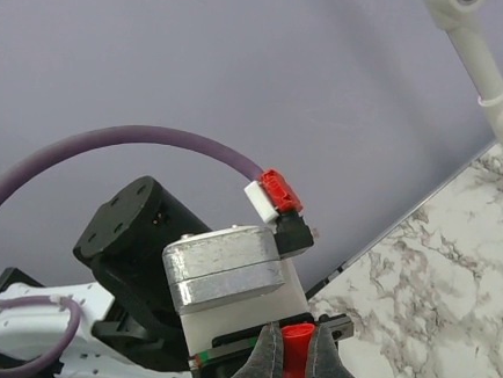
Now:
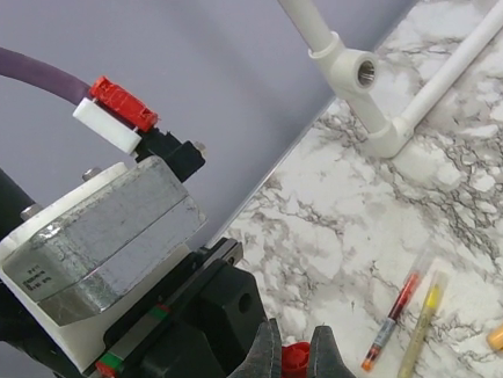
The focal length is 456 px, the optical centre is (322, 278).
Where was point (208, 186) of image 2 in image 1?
[358, 208]
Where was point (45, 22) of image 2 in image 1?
[252, 56]
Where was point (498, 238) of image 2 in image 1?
out of view
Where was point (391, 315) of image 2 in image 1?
out of view
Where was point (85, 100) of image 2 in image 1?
moved
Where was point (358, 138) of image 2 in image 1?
out of view
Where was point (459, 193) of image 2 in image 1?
out of view
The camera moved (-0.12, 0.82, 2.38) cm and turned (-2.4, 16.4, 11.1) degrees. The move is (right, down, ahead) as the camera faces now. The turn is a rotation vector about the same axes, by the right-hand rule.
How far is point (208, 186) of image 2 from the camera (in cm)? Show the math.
In image 1: (358, 208)
Lens distortion: small
Corrected for the turn = (358, 208) rotated by (2.4, -16.4, -11.1) degrees = (210, 194)
Parallax in y = 194 - 186 = 8 px, too small to triangulate
Estimated depth: about 68.7 cm
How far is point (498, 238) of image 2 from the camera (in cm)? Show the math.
In image 1: out of view, so can't triangulate
Estimated depth: about 45.5 cm
